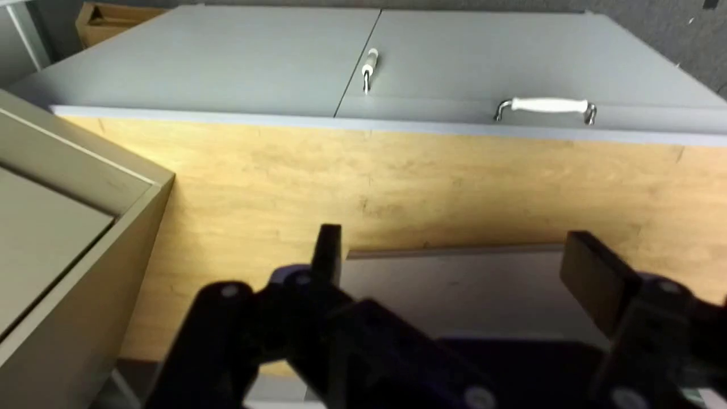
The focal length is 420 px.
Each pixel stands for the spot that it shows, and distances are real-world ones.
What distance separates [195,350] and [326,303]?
0.032m

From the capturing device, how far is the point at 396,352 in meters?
0.081

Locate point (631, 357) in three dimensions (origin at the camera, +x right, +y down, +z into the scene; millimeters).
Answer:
(51, 29, 80)

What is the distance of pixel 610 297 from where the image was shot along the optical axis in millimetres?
129

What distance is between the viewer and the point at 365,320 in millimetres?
91

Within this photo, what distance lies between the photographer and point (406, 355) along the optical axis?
0.080m

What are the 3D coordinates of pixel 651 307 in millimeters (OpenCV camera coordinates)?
(69, 25, 101)

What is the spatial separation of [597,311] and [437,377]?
9.0 cm

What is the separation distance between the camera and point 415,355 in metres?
0.080

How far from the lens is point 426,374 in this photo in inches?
2.88

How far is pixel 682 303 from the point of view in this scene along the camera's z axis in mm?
108

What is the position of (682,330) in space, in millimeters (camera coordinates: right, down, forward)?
(69, 27, 90)

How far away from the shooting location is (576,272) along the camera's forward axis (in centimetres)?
15.1

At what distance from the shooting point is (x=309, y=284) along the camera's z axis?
11.4cm
